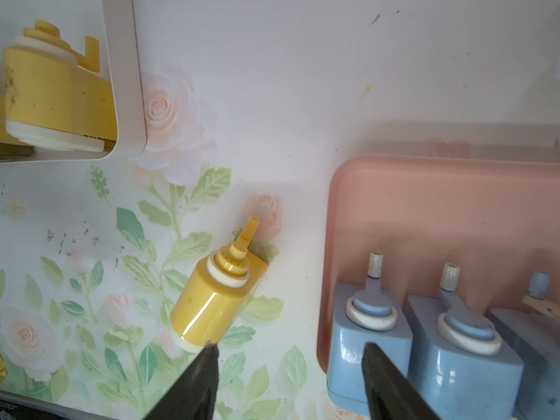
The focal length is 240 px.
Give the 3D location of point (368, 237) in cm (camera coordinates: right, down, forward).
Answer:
(8.5, 2.4, 21.9)

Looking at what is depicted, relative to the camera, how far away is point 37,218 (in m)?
0.316

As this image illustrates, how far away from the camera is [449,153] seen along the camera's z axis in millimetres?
198

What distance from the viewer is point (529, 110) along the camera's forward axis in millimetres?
182

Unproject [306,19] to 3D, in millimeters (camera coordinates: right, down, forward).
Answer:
(24, -158, 214)

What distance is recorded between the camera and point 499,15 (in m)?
0.181

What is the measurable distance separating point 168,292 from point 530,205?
36.4cm

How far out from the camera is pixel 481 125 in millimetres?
190

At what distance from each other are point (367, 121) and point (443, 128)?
64 millimetres

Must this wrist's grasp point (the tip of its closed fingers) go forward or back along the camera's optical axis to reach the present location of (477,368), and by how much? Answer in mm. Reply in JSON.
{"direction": "forward", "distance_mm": 44}

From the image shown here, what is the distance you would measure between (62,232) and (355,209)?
35.8cm

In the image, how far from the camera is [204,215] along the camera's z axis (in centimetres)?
25.9

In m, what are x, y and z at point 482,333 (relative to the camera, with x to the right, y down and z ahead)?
(0.129, 0.073, 0.142)

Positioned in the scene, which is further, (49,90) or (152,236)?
(152,236)

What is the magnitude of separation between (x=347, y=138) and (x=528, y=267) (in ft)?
0.609

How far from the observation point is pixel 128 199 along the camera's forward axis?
279 millimetres

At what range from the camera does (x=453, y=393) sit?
14.2cm

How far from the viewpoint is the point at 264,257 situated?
24.9 cm

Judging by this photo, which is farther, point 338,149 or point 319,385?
point 319,385

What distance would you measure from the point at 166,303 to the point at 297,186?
20.5cm

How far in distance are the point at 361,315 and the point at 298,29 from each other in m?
0.230

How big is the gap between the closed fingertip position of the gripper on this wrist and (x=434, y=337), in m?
0.122

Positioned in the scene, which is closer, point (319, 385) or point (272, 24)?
point (272, 24)

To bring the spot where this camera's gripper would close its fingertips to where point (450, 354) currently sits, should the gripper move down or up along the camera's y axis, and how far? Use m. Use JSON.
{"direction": "down", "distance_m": 0.031}

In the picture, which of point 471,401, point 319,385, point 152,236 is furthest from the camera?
point 152,236

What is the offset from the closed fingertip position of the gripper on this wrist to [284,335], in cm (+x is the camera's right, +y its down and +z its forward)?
(0.1, 7.5, 16.0)

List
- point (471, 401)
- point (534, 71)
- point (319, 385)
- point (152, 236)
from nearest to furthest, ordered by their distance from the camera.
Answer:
point (471, 401)
point (534, 71)
point (319, 385)
point (152, 236)
